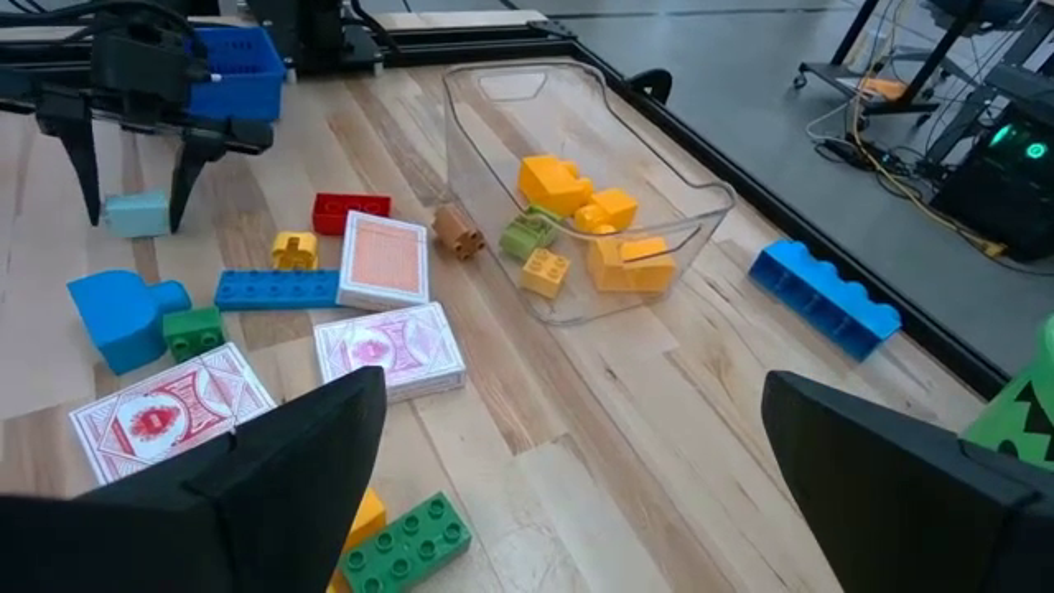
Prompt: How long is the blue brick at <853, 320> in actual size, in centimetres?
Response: 12.4 centimetres.

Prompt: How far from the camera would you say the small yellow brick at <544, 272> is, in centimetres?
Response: 41.7 centimetres.

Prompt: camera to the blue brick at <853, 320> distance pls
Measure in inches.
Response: 18.2 inches.

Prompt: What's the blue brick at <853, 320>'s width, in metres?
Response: 0.047 metres.

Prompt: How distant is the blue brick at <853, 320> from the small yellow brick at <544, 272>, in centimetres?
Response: 27.7 centimetres.

